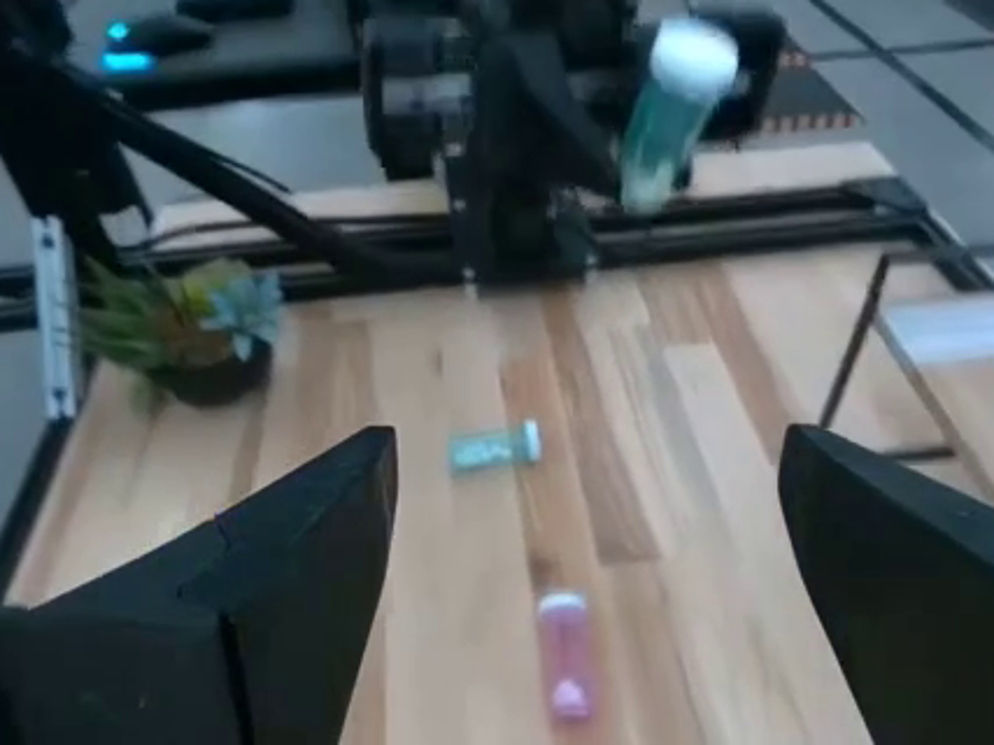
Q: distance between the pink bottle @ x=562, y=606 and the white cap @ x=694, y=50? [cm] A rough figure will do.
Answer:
31 cm
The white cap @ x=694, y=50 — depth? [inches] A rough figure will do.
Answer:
9 in
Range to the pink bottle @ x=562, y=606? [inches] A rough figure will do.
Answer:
17 in
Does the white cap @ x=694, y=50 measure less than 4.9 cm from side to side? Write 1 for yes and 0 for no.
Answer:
1
